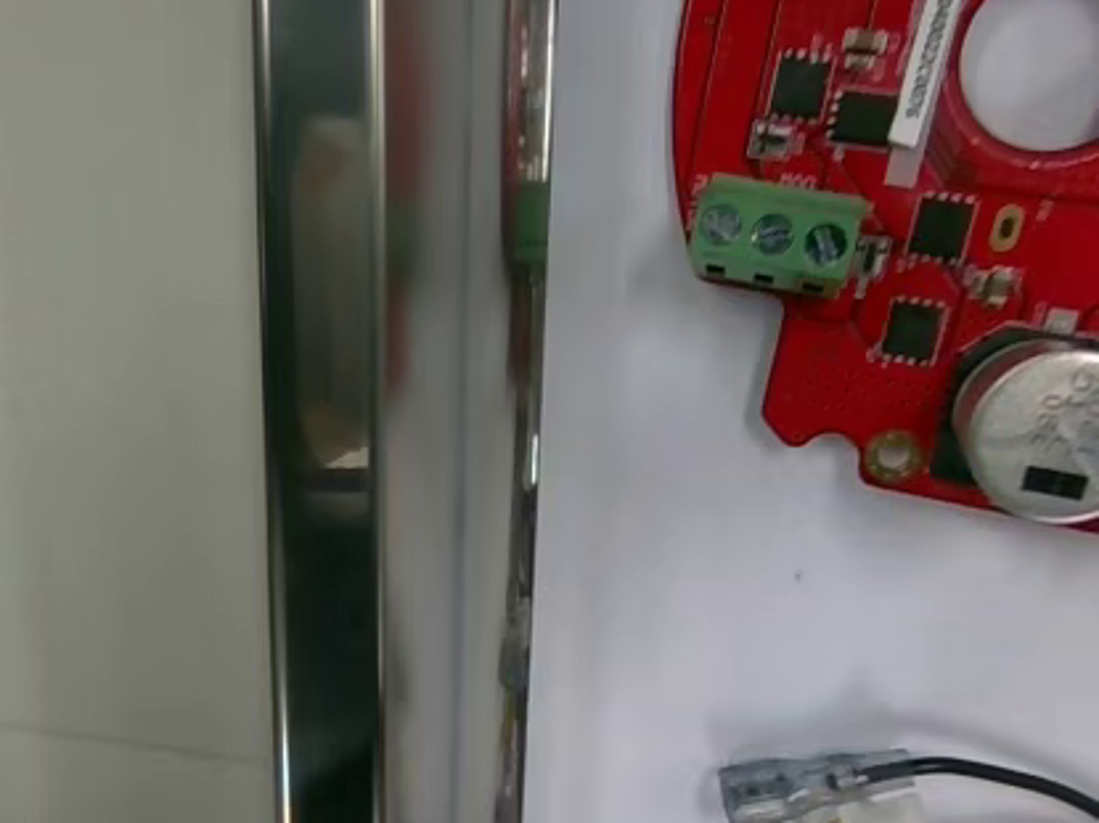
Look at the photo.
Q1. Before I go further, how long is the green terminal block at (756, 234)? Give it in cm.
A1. About 1.5 centimeters

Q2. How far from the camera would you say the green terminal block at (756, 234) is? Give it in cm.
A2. About 10.0 centimeters

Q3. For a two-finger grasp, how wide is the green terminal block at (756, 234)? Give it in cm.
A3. About 1.0 centimeters

